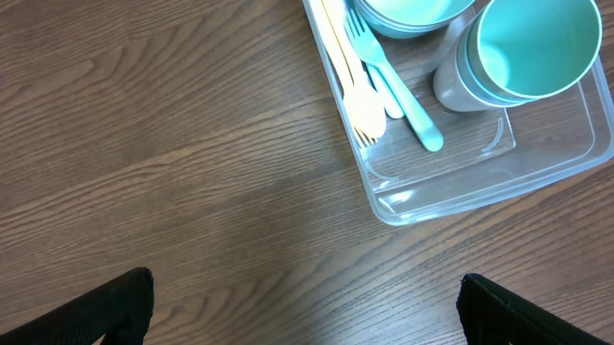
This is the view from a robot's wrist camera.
**Question:** Is the tool tip left of the container at (519, 148)? (yes/no)
**Answer:** yes

